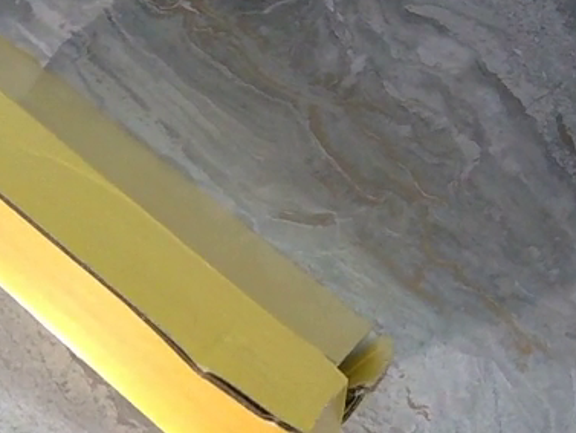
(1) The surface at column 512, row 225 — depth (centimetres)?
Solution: about 24.4 centimetres
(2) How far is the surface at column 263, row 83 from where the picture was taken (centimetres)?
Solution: about 27.1 centimetres
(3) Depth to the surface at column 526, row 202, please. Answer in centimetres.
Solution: about 24.5 centimetres
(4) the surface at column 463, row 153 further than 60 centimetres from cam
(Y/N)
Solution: N
